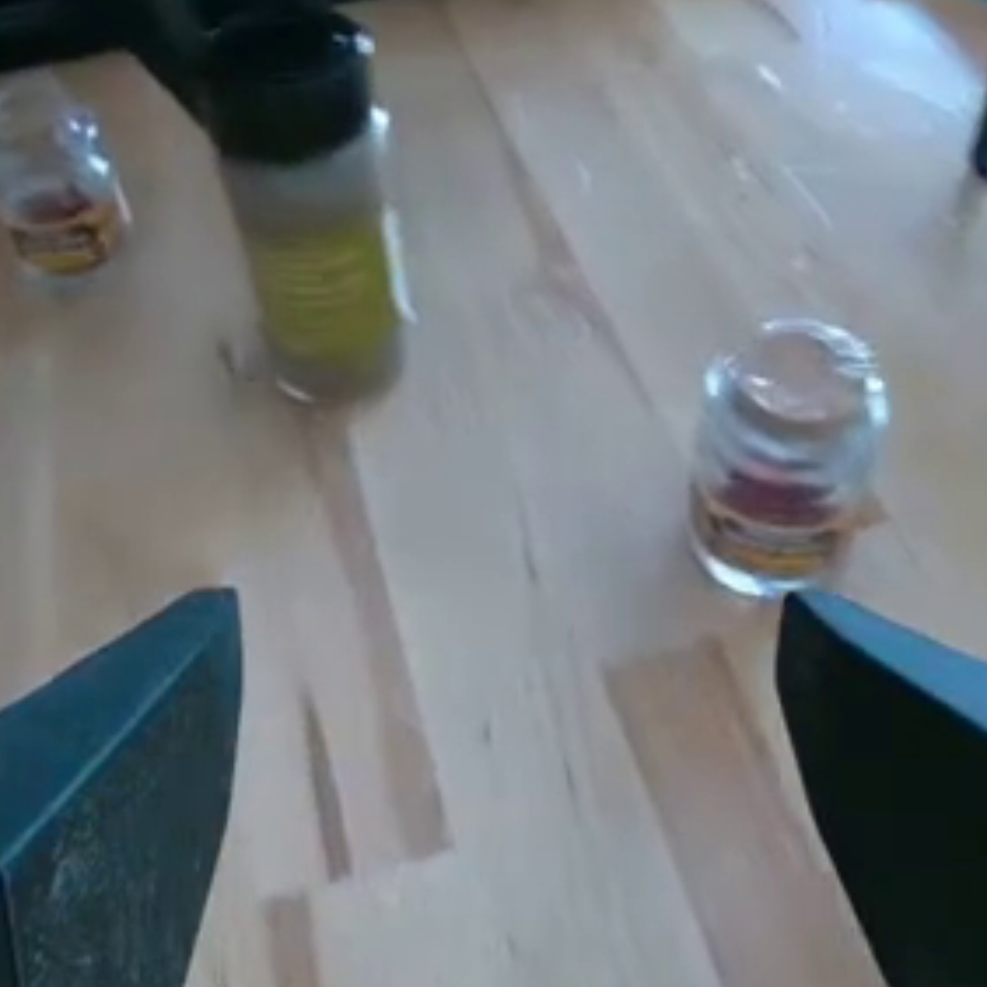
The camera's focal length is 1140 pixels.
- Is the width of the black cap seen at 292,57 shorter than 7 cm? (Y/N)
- Y
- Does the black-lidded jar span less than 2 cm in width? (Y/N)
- N
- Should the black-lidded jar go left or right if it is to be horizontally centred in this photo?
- Right
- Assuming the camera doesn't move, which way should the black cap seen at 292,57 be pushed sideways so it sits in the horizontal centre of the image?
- Right
